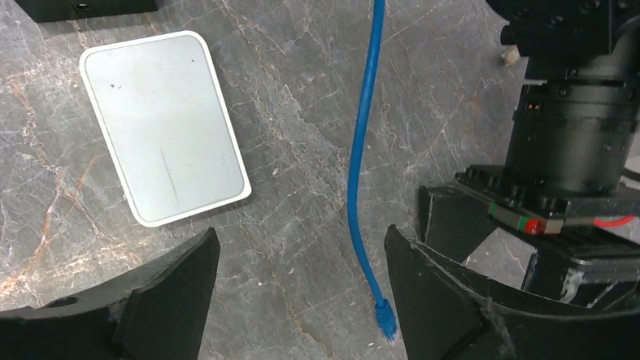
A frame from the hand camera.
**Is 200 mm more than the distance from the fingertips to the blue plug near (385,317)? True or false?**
true

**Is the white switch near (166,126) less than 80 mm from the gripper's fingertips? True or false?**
false

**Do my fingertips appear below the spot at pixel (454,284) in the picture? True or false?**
false

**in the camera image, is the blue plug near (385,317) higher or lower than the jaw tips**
lower

